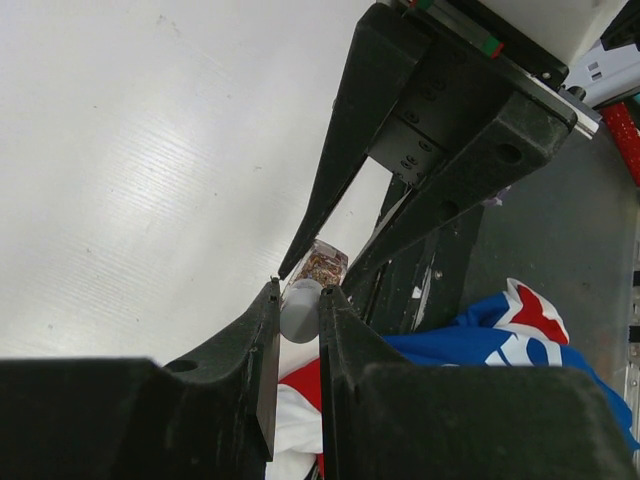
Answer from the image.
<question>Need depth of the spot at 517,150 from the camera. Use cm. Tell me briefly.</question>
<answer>Estimated at 11.4 centimetres.</answer>
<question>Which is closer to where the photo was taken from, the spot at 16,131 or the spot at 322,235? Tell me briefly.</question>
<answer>The spot at 16,131 is nearer the lens.</answer>
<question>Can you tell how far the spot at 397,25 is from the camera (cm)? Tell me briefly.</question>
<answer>Approximately 11.1 centimetres.</answer>
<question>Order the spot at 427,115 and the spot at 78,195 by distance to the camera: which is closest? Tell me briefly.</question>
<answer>It looks like the spot at 427,115 is nearer.</answer>
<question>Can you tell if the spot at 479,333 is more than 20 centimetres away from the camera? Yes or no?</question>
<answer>yes</answer>
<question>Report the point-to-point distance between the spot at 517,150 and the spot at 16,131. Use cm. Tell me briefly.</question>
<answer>It's about 41.0 centimetres.</answer>
